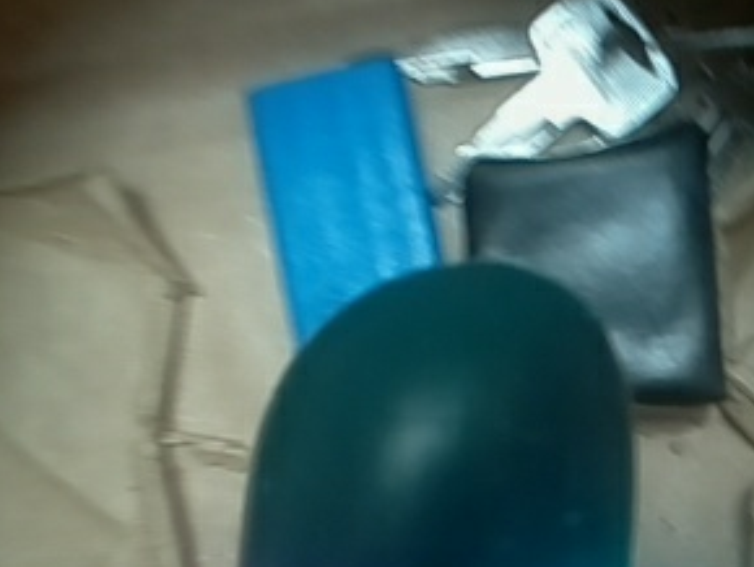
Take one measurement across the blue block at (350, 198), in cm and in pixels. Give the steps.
Physical size ≈ 2.9 cm
Endpoints: (270, 216), (425, 182)
Apparent size = √((425 − 270)² + (216 − 182)²) = 159 px
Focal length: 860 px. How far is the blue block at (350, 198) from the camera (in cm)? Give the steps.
Distance = focal length × physical size ÷ apparent size = 860 × 2.9 ÷ 159 = 15.7 cm
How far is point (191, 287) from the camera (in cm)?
17.1
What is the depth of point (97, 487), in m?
0.171
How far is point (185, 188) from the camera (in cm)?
17.2
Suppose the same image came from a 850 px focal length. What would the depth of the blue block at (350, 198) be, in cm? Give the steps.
Distance = focal length × physical size ÷ apparent size = 850 × 2.9 ÷ 159 = 15.5 cm
